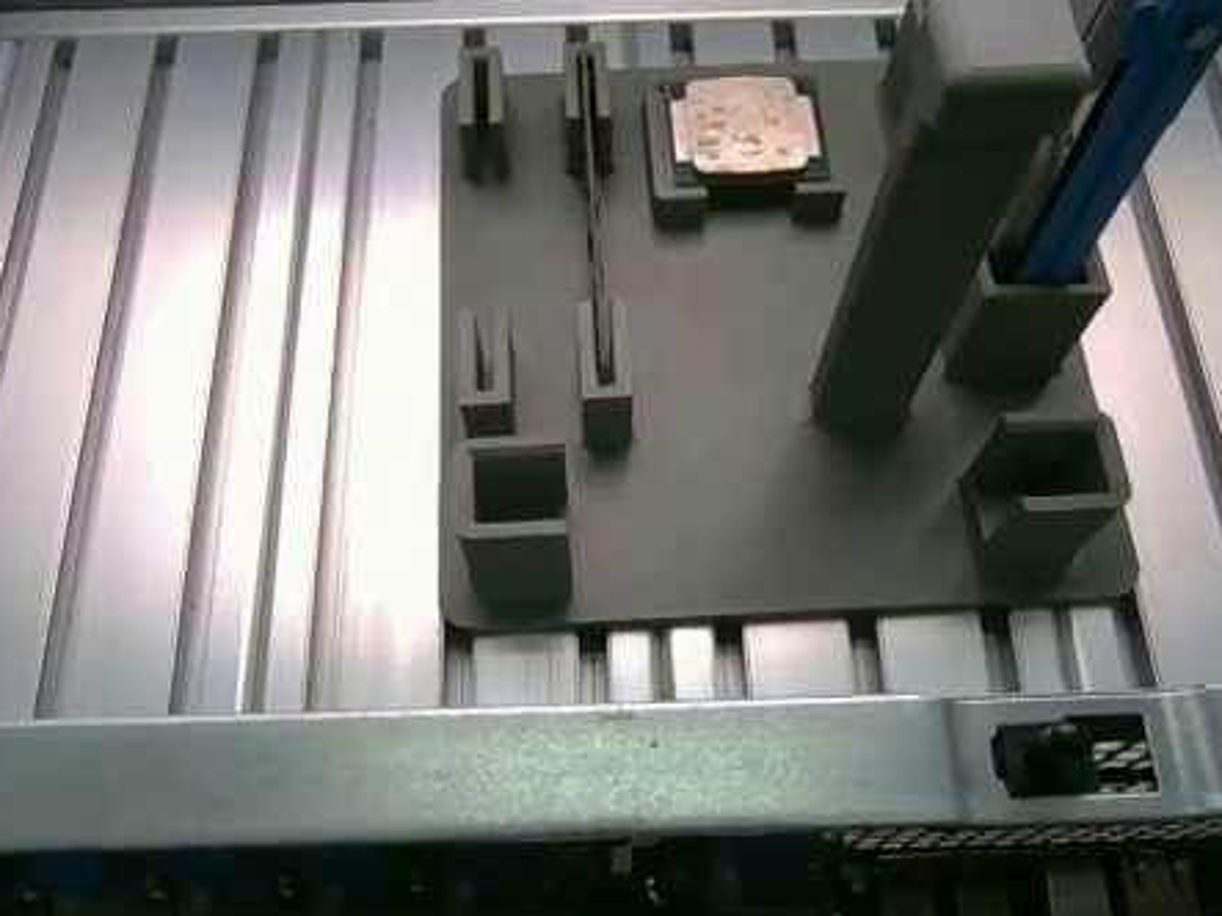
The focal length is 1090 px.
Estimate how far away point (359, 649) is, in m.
0.323
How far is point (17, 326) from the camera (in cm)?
37.4
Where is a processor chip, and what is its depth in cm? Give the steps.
Pixel: (743, 122)
Opposite edges: (671, 126), (815, 126)
Span in pixels = 815 − 671 = 144 px
Real span ≈ 5.0 cm
Depth = focal length × real span / span in pixels = 1090 × 5.0 / 144 = 37.8 cm
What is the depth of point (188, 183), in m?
0.401
